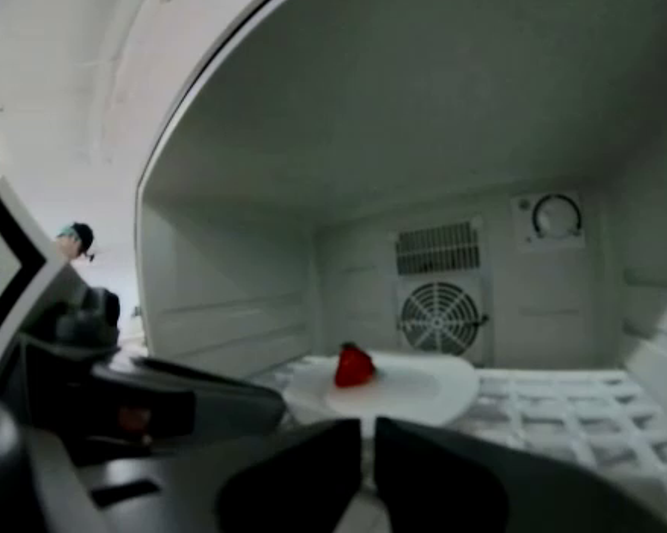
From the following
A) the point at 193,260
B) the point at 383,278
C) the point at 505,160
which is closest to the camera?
the point at 505,160

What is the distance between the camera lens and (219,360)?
0.202 metres

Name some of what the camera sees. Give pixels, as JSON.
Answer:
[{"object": "plate", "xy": [406, 386]}]

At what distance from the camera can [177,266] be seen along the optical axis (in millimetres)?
189

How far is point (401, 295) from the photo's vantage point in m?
0.233

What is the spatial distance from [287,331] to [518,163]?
29.0 centimetres

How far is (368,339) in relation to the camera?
264mm

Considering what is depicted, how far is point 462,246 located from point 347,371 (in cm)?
15.9

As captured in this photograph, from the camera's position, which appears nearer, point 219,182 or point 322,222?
point 219,182

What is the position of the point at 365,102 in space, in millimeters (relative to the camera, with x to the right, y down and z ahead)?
(14, -86, 110)

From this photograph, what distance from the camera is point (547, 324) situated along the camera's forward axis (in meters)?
0.148

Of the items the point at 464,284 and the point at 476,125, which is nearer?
the point at 476,125

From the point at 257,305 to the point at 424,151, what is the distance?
215mm

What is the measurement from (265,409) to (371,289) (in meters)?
0.187

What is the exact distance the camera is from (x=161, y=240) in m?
0.182

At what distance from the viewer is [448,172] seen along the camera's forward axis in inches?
6.83

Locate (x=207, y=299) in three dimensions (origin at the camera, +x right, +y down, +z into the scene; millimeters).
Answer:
(-120, 28, 206)

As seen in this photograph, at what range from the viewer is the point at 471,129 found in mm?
120
